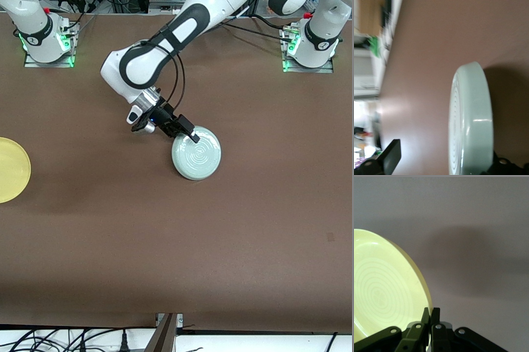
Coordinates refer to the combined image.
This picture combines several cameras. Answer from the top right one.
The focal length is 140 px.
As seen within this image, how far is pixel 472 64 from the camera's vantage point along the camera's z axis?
0.15 m

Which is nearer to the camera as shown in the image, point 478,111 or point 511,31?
point 478,111

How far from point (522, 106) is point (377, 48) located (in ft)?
3.71

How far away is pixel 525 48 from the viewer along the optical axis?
0.539 feet

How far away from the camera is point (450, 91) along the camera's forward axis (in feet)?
1.01

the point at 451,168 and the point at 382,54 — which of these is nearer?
the point at 451,168

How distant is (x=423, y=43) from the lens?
41.0 cm

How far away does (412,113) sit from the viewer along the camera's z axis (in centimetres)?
52.0

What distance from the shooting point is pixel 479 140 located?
10.6 centimetres

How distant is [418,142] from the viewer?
0.48 m

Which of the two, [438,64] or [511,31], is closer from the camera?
[511,31]

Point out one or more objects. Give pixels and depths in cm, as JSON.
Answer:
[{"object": "green plate", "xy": [472, 109], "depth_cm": 11.2}]

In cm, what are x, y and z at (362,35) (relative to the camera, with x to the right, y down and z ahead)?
(-51.5, -34.2, 95.1)

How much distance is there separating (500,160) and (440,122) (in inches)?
9.95

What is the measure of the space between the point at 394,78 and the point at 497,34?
59.6cm

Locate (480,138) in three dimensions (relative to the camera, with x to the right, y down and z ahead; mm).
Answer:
(30, 40, 106)

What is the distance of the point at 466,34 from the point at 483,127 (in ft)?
0.64

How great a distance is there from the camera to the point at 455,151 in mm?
173
